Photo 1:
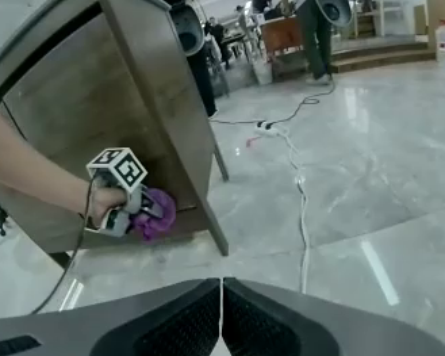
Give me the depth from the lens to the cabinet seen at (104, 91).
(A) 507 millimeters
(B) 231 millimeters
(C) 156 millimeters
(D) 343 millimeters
D
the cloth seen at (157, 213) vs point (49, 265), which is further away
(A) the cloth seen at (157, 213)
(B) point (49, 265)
B
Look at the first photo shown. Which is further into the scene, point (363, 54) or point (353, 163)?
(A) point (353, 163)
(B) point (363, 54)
B
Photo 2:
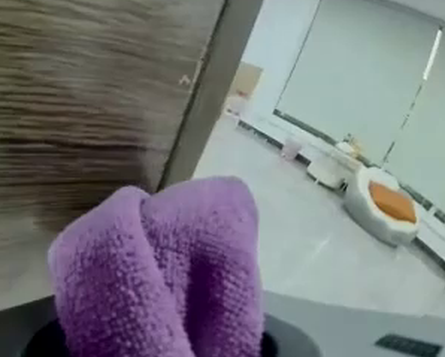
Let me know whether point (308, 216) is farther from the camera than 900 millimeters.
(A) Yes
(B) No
A
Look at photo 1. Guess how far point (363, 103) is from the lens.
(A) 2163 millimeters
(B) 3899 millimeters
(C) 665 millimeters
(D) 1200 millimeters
D
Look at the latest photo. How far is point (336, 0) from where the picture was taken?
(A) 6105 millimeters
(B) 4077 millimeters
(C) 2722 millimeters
C
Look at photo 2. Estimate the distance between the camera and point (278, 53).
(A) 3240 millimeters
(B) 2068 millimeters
A
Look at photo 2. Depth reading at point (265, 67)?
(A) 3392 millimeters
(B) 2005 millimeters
A
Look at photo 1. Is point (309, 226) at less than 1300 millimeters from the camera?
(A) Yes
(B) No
A
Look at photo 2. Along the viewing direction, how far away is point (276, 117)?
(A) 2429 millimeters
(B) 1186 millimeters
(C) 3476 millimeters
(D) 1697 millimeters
C
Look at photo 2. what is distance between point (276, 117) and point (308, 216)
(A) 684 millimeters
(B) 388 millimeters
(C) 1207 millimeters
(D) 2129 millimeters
D
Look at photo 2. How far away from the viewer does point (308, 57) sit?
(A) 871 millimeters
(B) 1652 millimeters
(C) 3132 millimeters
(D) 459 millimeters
C
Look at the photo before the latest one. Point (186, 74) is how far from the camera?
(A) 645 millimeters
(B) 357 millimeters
A
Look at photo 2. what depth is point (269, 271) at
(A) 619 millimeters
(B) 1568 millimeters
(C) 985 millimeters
C
